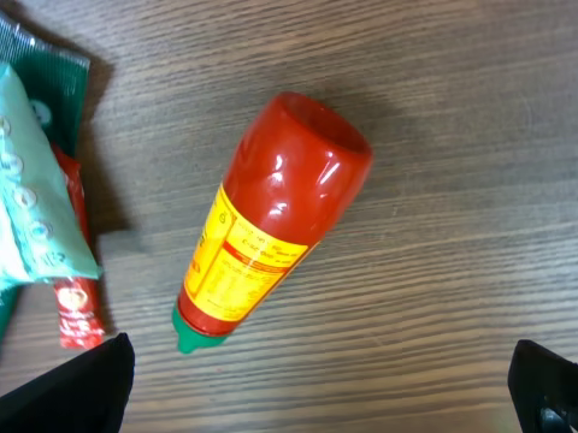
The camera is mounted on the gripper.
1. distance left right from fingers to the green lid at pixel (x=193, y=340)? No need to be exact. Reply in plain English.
That's 0.08 m left.
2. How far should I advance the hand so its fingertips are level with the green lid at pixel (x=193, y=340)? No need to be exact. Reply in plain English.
The green lid at pixel (x=193, y=340): 0.11 m.
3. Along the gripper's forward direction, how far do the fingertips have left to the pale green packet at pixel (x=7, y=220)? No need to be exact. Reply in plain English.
Approx. 0.11 m.
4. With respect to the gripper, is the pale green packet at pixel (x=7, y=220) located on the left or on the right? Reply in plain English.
Easy: left.
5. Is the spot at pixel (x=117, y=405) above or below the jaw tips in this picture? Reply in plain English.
In the picture, the spot at pixel (x=117, y=405) is below the jaw tips.
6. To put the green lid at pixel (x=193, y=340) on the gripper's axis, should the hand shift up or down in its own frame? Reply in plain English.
Shift down.
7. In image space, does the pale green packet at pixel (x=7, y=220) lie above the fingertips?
Yes.
